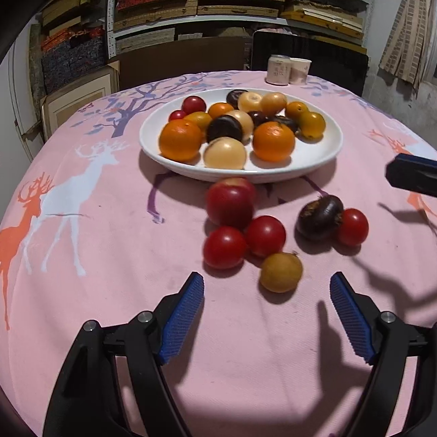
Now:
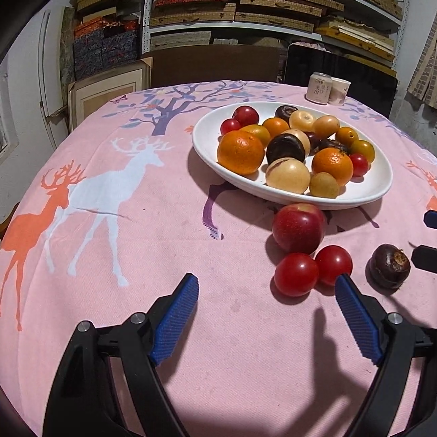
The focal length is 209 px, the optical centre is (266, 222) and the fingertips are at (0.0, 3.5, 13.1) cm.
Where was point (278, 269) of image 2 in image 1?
[204, 243]
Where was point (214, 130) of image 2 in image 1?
[161, 123]
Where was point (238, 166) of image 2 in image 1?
[177, 153]
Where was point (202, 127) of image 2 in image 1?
[150, 122]
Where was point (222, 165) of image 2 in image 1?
[162, 154]
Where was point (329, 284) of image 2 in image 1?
[261, 255]
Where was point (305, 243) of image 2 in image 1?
[234, 216]
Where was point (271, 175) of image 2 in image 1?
[206, 156]
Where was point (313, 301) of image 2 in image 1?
[246, 274]
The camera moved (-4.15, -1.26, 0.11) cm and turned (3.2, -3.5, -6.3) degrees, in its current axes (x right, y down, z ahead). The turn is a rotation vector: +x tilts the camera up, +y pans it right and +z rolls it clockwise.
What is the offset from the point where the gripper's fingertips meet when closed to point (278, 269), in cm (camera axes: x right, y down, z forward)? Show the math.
In image 1: (204, 243)
Lens distortion: small
Corrected for the turn = (204, 243) rotated by (-3.2, 3.5, 6.3) degrees = (215, 248)
Disparity in x = 215 - 278 = -63 px
Pixels from centre = 215 - 266 = -51 px
Depth = (focal length * move right - pixels from centre * move ahead) / disparity = (209 * (-4.15) - (-51) * 0.11) / (-63) = (-867.35 - (-5.61)) / (-63) = -861.74 / (-63) = 13.7 cm
Right of the camera = (x - centre x) * depth / focal length = (278 - 266) * 13.7 / 209 = 0.8 cm
Down from the camera = (y - centre y) * depth / focal length = (269 - 222) * 13.7 / 209 = 3.1 cm
Offset = (right, down, depth) - fingertips = (0.8, 3.1, 13.7) - (0.0, 3.5, 13.1) = (0.8, -0.4, 0.6) cm
Between the fingers? maybe
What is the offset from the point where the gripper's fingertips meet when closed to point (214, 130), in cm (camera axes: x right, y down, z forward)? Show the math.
In image 1: (161, 123)
Lens distortion: too large to triangulate
Depth ≈ 25.5 cm
Right of the camera ≈ -7.0 cm
Down from the camera ≈ -12.4 cm
Offset = (right, down, depth) - fingertips = (-7.0, -12.4, 25.5) - (0.0, 3.5, 13.1) = (-7.0, -15.9, 12.4) cm
Between the fingers? no
